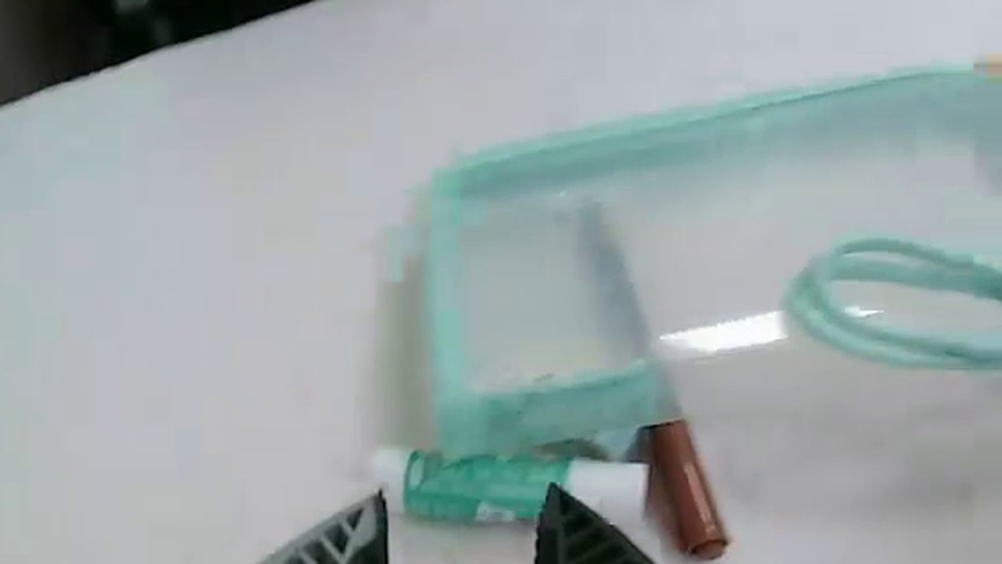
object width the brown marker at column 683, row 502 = 1.7 centimetres
